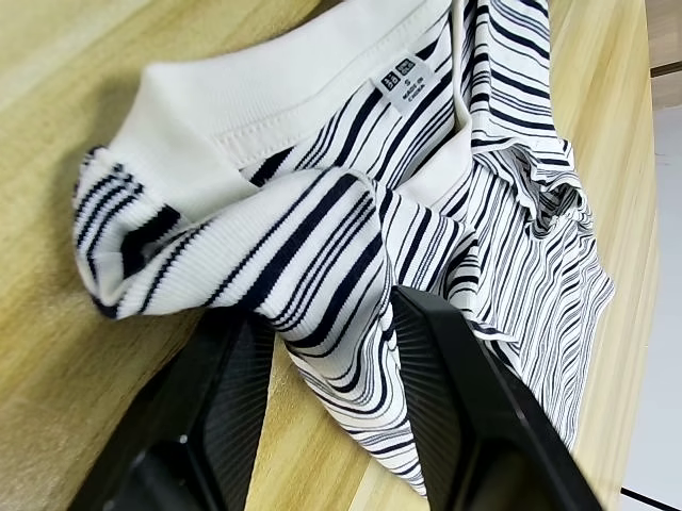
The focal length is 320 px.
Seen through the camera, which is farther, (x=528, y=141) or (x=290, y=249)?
(x=528, y=141)

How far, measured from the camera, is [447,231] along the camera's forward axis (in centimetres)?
14.0

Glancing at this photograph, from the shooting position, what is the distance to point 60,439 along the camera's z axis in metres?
0.07

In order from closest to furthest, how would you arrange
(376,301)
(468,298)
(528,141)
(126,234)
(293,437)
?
(126,234) → (376,301) → (293,437) → (468,298) → (528,141)

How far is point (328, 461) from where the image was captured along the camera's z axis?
129 mm

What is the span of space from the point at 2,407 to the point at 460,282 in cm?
15.1

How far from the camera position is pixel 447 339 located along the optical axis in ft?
0.21

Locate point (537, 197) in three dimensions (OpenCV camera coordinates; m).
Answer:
(0.125, -0.049, 0.205)

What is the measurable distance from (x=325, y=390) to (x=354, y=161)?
7.6 cm

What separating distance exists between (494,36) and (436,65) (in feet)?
0.18

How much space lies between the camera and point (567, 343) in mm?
276

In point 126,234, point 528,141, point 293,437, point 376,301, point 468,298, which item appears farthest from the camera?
point 528,141

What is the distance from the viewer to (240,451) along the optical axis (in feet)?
0.23

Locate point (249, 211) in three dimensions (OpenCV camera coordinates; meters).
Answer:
(-0.019, -0.013, 0.069)

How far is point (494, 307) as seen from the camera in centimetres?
19.0

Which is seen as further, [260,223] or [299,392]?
[299,392]

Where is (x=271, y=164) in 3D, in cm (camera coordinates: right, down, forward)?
(-1.8, -2.9, 8.6)

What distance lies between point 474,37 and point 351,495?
211mm

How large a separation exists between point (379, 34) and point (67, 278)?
0.11 metres

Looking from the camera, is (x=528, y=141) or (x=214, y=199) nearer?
(x=214, y=199)

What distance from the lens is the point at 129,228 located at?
64 millimetres

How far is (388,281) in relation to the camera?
4.06 inches

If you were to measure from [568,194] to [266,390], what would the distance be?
0.799ft
